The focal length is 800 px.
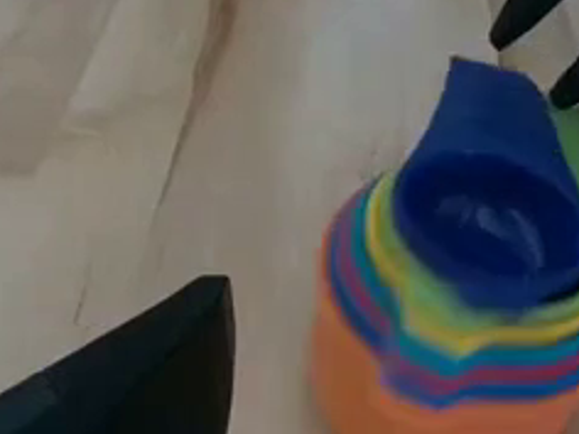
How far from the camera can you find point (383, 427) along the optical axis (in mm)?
204

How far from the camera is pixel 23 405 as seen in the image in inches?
2.83

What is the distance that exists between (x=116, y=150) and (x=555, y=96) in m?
0.163

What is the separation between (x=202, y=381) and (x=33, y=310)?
0.580 ft

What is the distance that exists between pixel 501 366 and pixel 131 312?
12.7cm

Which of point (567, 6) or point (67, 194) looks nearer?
point (67, 194)

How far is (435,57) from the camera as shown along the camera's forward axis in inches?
14.78

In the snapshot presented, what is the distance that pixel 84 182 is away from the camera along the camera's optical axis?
0.296 m

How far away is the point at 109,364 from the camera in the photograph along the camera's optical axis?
80 millimetres

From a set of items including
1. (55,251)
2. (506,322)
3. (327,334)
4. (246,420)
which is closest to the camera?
(506,322)

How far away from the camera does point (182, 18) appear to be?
378 mm

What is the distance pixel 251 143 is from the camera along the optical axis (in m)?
0.319

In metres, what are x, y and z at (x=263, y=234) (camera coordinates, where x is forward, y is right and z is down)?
(0.286, -0.008, 0.006)

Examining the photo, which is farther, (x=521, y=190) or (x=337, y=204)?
(x=337, y=204)

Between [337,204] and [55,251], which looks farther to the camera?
[337,204]

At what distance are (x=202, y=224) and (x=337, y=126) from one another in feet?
0.259

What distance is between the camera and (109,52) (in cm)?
35.3

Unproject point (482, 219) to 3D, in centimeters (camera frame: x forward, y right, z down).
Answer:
(19.1, 4.7, 0.1)

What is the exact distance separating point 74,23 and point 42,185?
4.15 inches

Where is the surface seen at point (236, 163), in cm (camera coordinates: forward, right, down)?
(31.1, -1.9, -2.1)

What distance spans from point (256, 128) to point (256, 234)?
58 millimetres

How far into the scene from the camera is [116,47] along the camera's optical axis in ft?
1.171

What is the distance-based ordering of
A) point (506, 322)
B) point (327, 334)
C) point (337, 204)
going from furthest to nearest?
point (337, 204)
point (327, 334)
point (506, 322)
